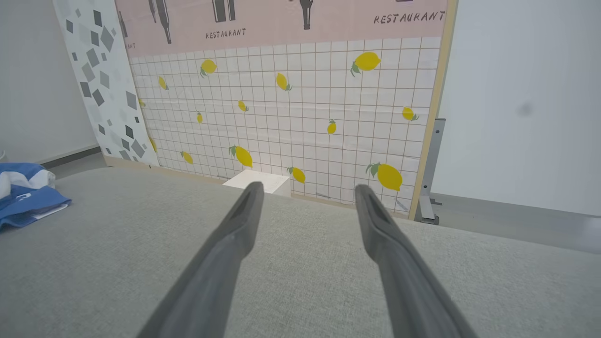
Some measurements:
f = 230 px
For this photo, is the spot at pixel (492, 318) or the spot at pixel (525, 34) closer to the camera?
The spot at pixel (492, 318).

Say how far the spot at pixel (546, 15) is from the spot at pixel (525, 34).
63 mm.

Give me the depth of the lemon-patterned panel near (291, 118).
831 mm.

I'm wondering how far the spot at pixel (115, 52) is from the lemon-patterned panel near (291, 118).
936 mm.

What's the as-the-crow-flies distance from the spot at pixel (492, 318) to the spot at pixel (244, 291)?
200 mm.

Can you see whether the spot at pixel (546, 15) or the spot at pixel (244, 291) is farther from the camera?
The spot at pixel (546, 15).

